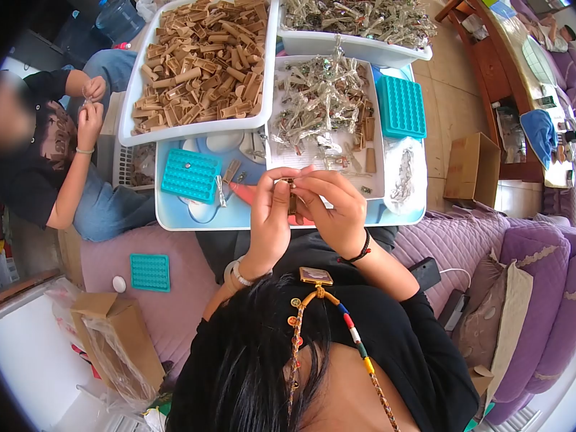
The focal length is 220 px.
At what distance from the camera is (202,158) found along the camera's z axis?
0.405m

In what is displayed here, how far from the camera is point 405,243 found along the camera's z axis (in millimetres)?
537

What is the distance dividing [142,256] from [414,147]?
717mm

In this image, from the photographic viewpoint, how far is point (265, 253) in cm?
24.8

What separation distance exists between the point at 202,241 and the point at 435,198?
109.7cm

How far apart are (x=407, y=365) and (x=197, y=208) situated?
0.434m

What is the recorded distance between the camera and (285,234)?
248mm

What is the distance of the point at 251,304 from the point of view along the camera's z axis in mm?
233

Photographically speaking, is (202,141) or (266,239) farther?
(202,141)

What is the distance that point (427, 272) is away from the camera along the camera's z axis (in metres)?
0.473

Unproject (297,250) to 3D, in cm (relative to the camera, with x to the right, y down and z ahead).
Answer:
(1.7, 6.0, 38.7)

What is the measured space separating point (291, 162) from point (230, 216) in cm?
15.6

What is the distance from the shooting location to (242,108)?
1.016ft

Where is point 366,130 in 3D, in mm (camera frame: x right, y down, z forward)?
(152, -171, 394)

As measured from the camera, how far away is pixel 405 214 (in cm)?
40.7

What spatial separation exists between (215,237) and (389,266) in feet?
1.130

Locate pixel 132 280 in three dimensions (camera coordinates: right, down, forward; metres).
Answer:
(-0.433, 0.172, 0.482)

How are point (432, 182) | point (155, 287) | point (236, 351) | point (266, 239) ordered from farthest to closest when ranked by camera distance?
1. point (432, 182)
2. point (155, 287)
3. point (266, 239)
4. point (236, 351)

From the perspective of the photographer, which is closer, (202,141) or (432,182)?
(202,141)

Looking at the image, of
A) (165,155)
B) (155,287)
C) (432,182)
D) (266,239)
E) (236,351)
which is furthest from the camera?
(432,182)

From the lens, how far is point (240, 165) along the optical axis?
411 millimetres

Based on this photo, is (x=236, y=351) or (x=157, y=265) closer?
(x=236, y=351)

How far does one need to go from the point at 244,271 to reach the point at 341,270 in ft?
0.557
